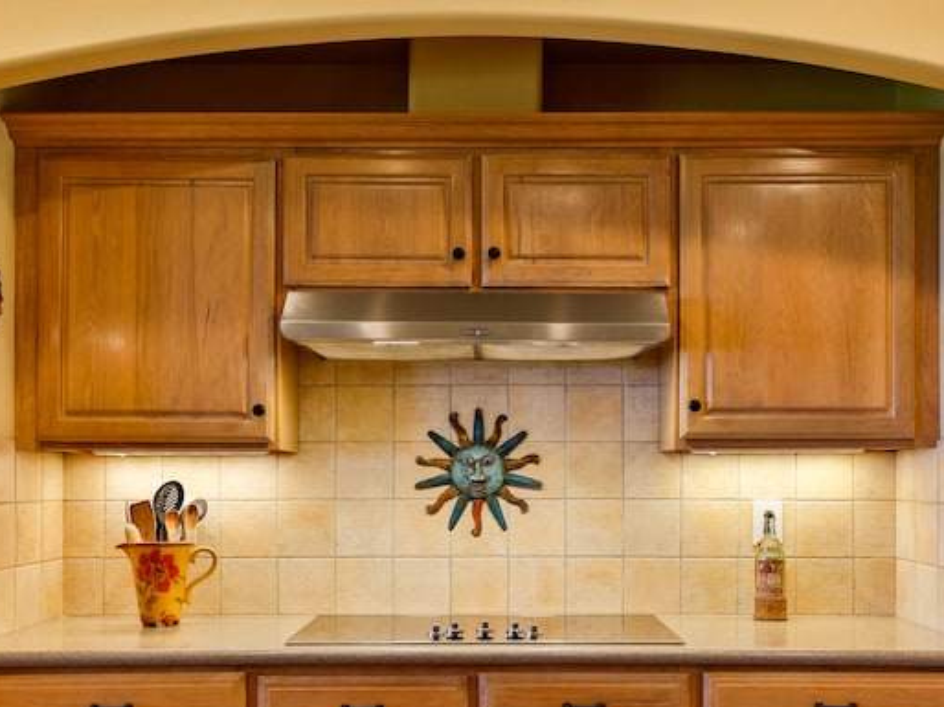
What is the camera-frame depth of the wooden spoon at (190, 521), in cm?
307.4
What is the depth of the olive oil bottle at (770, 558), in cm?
307.2
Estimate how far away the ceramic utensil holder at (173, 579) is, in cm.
295.9
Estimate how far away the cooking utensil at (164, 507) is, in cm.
317.4
